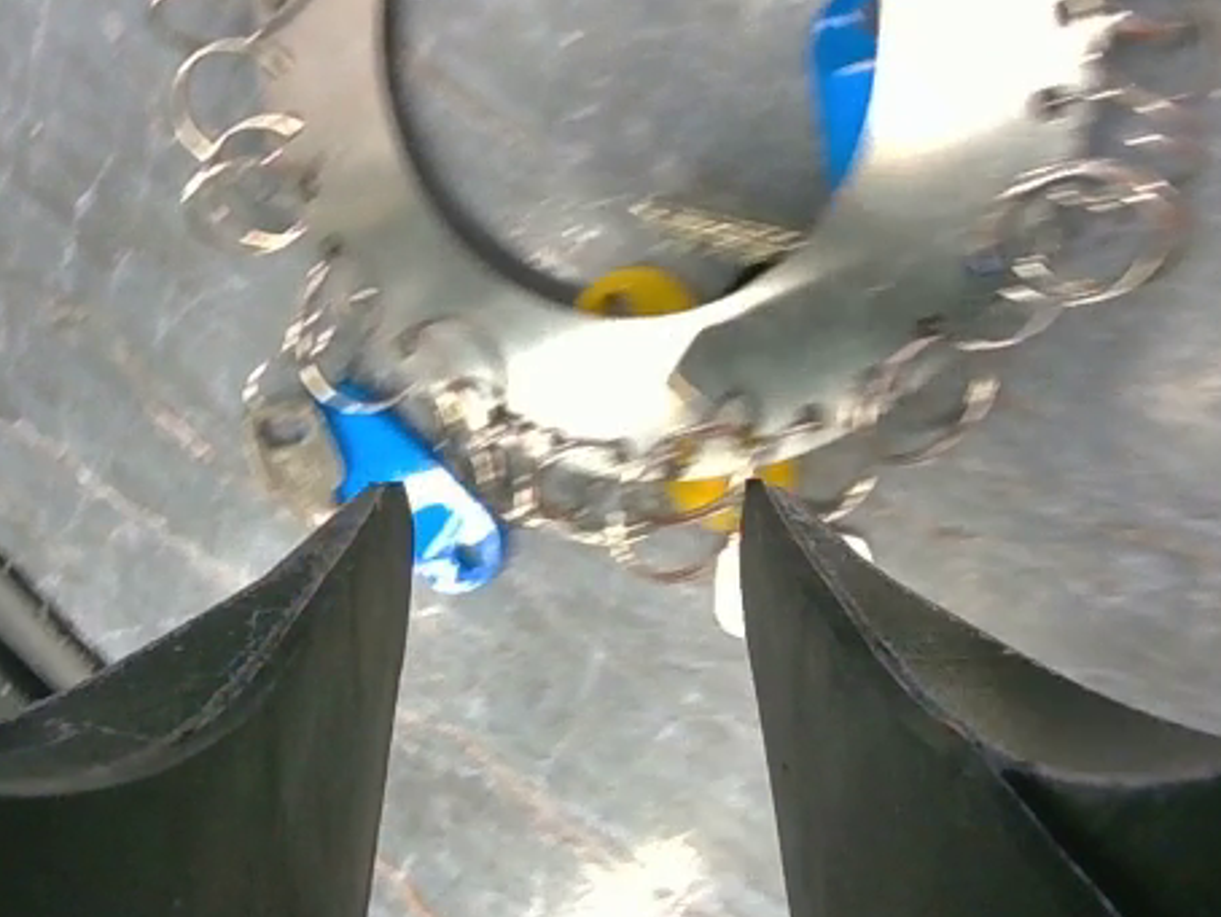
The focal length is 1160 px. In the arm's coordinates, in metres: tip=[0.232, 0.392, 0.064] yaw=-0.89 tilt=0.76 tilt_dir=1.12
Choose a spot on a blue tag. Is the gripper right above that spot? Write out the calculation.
Blue tag: pixel (383, 453)
Where the gripper would land: (692, 420)
Gap right in the picture ≈ -0.061 m
Gap up in the picture ≈ -0.011 m
Picture right, in the arm's axes = (cos(yaw), sin(yaw)) = (cos(-0.89), sin(-0.89)) = (0.629, -0.777)
Picture up, in the arm's axes = (-sin(yaw), cos(yaw)) = (0.777, 0.629)
Move = gap right × picture right + gap up × picture up = -0.061 × (0.629, -0.777) + (-0.011) × (0.777, 0.629) = (-0.047, 0.040) m
Target = tip + move = (0.232, 0.392) + (-0.047, 0.040) = (0.185, 0.432) m
Length of the move = √((-0.047)² + 0.040²) = 0.062 m
Lined up (within 0.02 m)? 0.062 ≥ 0.02, so no
